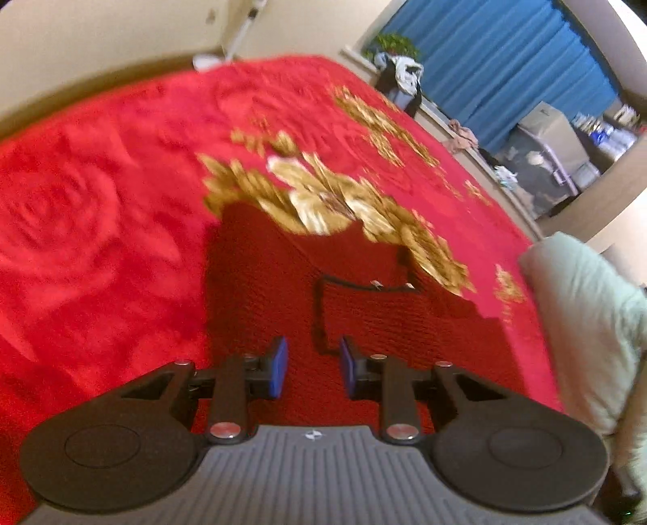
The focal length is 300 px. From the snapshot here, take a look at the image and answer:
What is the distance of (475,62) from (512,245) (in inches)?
66.59

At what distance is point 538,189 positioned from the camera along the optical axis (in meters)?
1.673

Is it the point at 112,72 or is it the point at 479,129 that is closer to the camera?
the point at 112,72

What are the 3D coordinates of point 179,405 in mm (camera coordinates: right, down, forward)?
(-38, 37, 71)

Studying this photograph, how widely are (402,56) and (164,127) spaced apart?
1832 mm

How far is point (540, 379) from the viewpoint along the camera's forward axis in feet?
1.853

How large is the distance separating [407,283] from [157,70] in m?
1.641

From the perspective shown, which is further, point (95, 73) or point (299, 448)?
point (95, 73)

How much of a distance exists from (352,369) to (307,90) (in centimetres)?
73.2

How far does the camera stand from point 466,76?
177.7 centimetres

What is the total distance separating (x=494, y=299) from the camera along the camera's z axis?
1.981 feet

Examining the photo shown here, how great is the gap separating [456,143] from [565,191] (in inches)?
37.82

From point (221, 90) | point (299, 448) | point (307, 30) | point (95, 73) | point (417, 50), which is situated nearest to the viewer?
point (299, 448)

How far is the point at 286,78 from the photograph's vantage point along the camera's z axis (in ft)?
2.050

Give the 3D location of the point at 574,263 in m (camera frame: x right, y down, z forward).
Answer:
(0.885, -0.025, 0.746)

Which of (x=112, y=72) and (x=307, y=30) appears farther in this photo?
(x=307, y=30)

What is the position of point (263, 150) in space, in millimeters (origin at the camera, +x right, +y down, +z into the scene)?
(-71, -166, 390)

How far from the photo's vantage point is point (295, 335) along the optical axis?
0.219 m

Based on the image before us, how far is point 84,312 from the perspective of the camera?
162 mm

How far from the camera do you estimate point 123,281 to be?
192 mm

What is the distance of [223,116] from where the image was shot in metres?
0.385

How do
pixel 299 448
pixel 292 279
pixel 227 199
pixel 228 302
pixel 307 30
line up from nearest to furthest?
pixel 299 448 → pixel 228 302 → pixel 292 279 → pixel 227 199 → pixel 307 30

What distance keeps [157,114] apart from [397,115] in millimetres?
1015
